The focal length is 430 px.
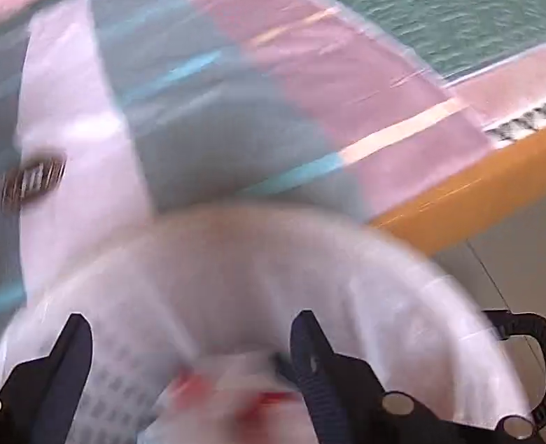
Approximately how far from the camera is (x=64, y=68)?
523 millimetres

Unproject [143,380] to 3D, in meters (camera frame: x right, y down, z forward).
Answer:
(-0.086, 0.110, 0.272)

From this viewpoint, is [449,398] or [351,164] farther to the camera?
[351,164]

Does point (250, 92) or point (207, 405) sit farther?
point (250, 92)

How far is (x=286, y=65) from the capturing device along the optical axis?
418mm

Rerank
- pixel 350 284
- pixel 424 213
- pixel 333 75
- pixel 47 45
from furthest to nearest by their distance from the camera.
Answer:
1. pixel 47 45
2. pixel 333 75
3. pixel 424 213
4. pixel 350 284

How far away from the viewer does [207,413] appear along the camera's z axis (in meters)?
0.26

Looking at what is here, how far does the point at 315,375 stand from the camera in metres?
0.10

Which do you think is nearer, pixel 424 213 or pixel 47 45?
pixel 424 213

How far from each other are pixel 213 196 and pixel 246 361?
13.0 centimetres

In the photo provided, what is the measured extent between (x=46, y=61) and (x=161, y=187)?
0.38 metres

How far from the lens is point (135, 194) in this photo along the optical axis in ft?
1.15

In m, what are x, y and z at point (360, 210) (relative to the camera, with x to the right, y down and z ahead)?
(0.064, -0.008, 0.312)

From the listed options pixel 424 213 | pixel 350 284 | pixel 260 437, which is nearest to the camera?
pixel 350 284

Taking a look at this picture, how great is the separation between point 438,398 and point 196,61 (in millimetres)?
408

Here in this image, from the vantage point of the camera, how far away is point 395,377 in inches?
9.29

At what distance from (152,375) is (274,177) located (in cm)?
17.4

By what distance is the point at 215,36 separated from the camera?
479mm

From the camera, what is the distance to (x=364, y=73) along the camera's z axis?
38.9 centimetres

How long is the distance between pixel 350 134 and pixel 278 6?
25.2 centimetres

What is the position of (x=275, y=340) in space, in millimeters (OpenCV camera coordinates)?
(3, 78, 277)

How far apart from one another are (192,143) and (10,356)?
24.0 centimetres

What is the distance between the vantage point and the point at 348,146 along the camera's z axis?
34.3cm
